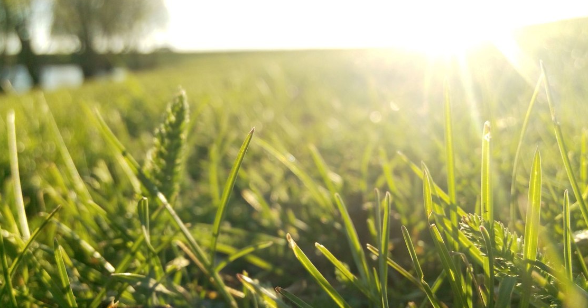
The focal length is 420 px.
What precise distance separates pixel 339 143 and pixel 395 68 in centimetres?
277

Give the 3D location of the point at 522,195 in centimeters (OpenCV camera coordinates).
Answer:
(42, 8, 78)

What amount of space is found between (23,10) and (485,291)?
23.5 m

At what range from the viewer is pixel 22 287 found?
588 mm

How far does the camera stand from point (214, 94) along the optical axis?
2559 mm

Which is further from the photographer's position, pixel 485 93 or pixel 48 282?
pixel 485 93

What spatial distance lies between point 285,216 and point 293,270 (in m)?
0.15

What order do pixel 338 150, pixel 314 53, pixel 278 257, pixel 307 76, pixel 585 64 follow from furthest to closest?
pixel 314 53
pixel 307 76
pixel 585 64
pixel 338 150
pixel 278 257

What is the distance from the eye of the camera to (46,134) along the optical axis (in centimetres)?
158

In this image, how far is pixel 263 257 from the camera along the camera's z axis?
0.80 meters

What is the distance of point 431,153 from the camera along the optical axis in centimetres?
110

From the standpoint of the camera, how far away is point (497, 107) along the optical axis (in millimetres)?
1420

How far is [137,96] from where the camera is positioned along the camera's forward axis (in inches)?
104

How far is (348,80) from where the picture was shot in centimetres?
364

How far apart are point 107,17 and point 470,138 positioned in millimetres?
31837

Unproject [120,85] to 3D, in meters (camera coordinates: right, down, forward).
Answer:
(-1.95, -0.77, 4.63)

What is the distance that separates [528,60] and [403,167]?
166 centimetres

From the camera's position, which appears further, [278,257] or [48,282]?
[278,257]

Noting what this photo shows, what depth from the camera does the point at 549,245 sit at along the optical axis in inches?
14.3

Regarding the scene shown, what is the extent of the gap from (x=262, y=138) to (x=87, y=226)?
80cm

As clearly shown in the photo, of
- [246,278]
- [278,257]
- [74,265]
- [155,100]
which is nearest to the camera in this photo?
[246,278]

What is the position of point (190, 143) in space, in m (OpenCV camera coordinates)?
(-0.28, -0.03, 1.12)
